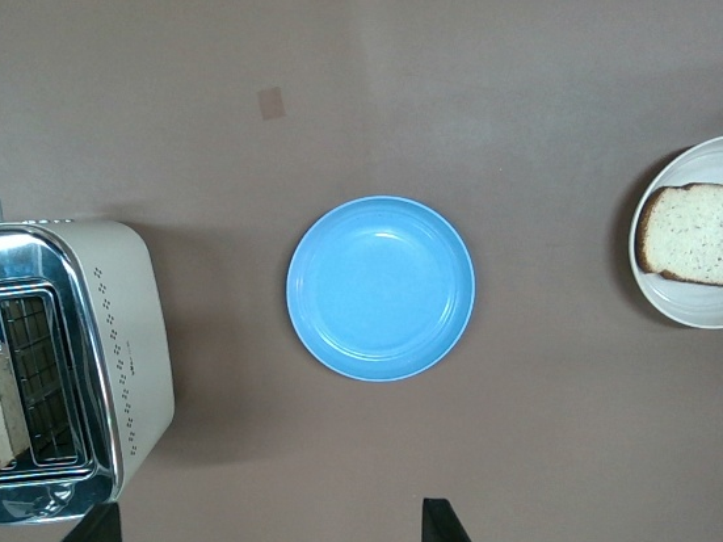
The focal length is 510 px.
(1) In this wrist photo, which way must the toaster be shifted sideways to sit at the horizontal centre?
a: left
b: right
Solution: b
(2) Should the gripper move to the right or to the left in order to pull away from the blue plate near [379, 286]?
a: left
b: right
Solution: a
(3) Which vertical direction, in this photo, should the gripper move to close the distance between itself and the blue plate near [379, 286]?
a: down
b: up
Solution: b
